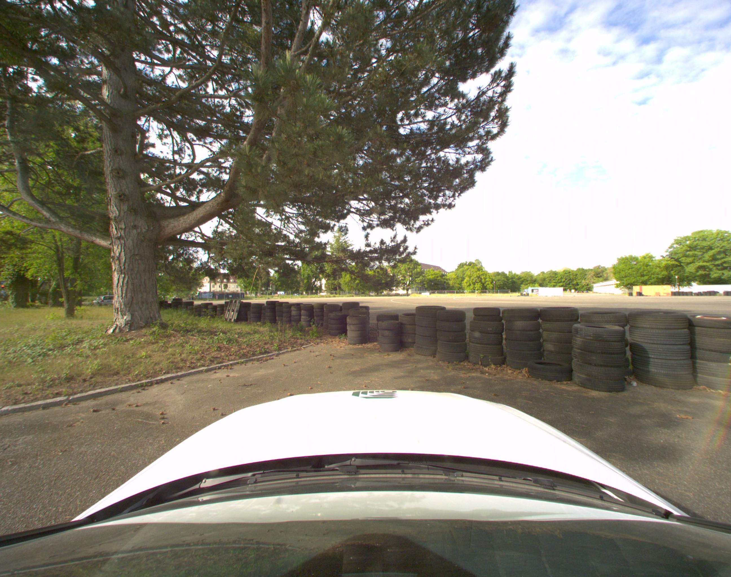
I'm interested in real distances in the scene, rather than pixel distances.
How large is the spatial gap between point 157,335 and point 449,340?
726 cm

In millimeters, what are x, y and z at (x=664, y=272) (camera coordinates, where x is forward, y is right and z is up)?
(78317, 84262, 4231)

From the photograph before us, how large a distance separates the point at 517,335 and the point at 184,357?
6.66 meters

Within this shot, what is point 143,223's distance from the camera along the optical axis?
743 centimetres

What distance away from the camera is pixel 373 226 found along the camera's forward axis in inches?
490

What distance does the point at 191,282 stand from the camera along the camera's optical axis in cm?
1361

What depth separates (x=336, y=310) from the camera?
11123 mm

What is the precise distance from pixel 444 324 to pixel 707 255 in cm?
10826

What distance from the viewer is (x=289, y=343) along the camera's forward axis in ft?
24.7

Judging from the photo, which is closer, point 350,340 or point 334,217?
point 334,217

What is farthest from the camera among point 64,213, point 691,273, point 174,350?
point 691,273

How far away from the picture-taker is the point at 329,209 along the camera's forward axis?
396 centimetres

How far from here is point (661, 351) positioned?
161 inches

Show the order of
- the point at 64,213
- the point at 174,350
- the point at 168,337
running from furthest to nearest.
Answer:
1. the point at 64,213
2. the point at 168,337
3. the point at 174,350

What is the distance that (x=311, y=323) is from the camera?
11444mm

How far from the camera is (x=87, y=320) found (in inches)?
553

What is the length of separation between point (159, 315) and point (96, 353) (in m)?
2.43

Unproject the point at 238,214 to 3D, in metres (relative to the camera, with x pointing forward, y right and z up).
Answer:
(5.34, -2.59, 1.39)

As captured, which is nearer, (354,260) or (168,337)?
(168,337)

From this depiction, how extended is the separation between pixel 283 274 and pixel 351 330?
6793 mm

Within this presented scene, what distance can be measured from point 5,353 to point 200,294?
66996 millimetres

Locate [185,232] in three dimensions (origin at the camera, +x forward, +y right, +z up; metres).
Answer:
(7.95, -5.38, 1.55)
